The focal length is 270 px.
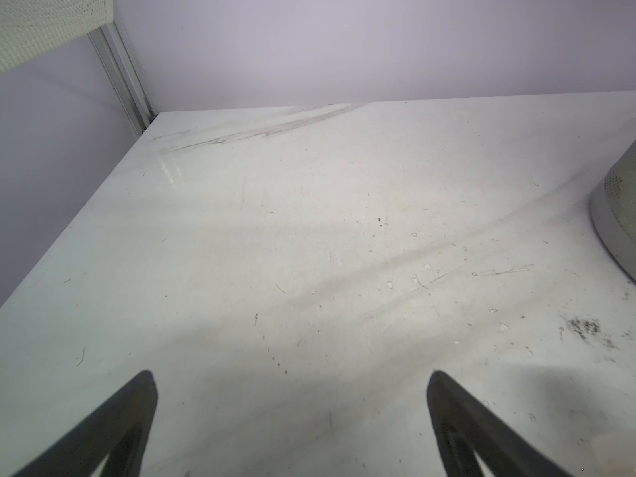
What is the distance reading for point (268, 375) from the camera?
15.9 cm

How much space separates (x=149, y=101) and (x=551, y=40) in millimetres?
562

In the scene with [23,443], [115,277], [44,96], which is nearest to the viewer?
[23,443]

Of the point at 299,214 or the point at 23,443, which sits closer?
the point at 23,443

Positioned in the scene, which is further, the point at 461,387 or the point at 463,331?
the point at 463,331

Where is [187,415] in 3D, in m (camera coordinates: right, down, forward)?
(-0.074, 0.093, 0.145)

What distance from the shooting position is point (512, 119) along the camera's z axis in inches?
13.47

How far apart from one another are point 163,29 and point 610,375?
20.74 inches

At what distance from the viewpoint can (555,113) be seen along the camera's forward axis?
0.346 metres

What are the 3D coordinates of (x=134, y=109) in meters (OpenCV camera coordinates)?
(-0.279, -0.183, 0.378)

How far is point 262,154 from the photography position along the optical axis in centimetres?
30.7

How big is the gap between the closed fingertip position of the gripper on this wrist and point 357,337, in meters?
0.087

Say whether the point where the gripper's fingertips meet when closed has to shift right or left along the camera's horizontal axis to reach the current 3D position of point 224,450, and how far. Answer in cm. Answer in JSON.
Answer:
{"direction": "left", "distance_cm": 3.9}

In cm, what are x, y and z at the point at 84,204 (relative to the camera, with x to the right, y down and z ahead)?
(-26.7, -3.7, 28.1)

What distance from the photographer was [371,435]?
142 millimetres

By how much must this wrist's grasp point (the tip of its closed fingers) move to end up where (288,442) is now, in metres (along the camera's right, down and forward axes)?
(-0.006, 0.049, 0.045)

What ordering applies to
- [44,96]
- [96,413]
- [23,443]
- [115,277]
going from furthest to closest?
[44,96] > [115,277] > [23,443] > [96,413]

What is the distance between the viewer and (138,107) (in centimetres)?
38.3

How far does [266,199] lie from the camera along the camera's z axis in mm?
259

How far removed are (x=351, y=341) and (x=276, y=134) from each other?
258 millimetres

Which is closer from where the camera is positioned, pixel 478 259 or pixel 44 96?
pixel 478 259

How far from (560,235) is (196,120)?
16.44 inches

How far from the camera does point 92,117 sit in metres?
0.308

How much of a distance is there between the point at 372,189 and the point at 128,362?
0.767ft

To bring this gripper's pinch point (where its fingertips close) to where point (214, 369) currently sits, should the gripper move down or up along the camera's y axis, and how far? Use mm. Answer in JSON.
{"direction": "down", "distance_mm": 26}

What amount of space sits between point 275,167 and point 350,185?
0.281ft

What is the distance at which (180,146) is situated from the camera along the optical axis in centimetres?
32.7
